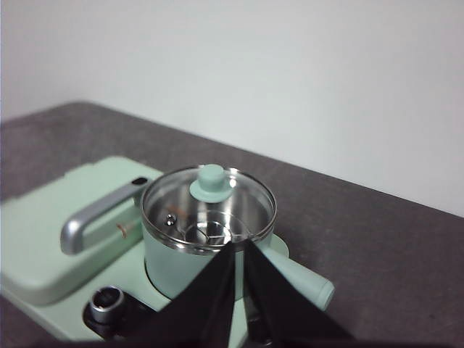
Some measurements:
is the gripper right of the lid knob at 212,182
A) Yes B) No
A) Yes
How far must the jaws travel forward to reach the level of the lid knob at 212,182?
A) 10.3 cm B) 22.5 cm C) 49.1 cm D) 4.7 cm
B) 22.5 cm
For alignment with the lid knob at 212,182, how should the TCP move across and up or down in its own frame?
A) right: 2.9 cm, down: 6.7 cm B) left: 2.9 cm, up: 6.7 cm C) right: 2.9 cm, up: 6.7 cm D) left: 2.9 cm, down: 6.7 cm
D) left: 2.9 cm, down: 6.7 cm
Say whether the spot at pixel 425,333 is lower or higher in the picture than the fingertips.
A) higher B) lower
B) lower
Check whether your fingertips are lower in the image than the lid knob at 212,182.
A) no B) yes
B) yes
